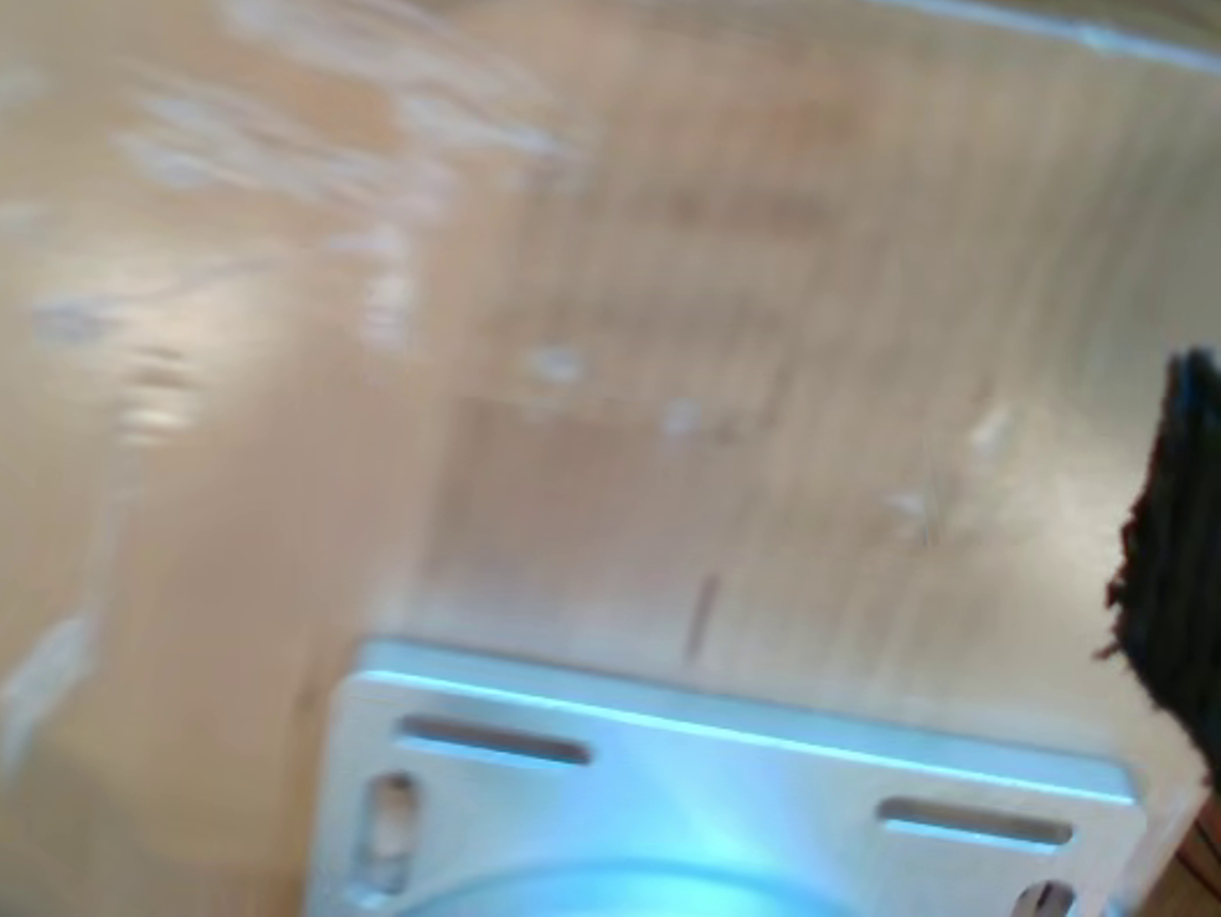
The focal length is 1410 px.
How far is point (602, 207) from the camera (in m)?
0.19
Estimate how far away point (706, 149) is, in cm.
18.6
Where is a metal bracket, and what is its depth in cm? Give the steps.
Location: (711, 781)
Edges: (323, 777), (1133, 777)
Apparent size = 1133 - 323 = 810 px
Actual size ~ 12.9 cm
Depth = focal length * actual size / apparent size = 1410 * 12.9 / 810 = 22.5 cm
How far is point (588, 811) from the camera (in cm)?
22.8
